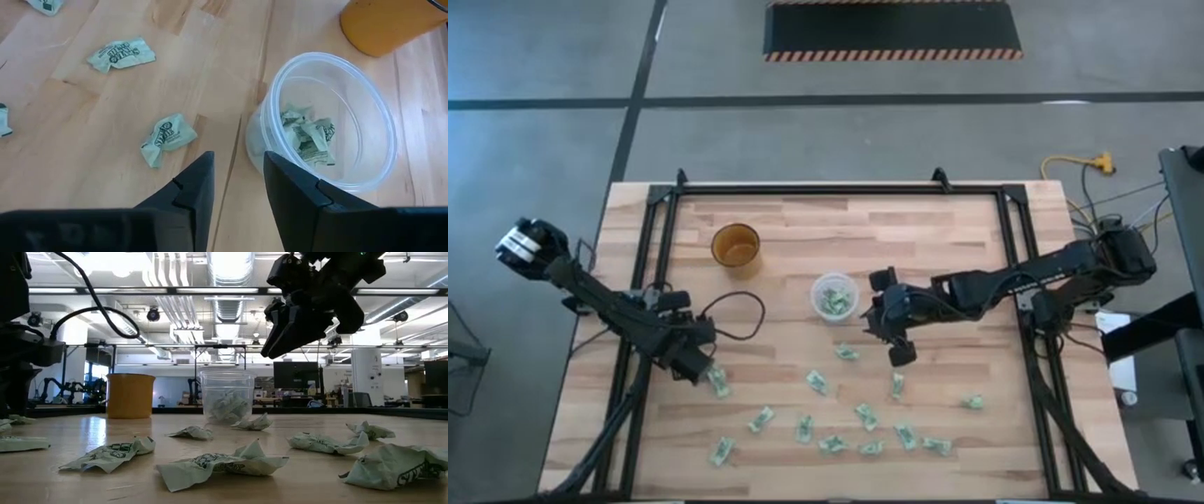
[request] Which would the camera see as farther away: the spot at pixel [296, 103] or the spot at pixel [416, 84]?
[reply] spot at pixel [416, 84]
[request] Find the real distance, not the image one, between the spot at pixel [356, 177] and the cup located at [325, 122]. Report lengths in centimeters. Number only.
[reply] 5.4
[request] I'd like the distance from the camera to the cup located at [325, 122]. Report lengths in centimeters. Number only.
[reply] 19.6
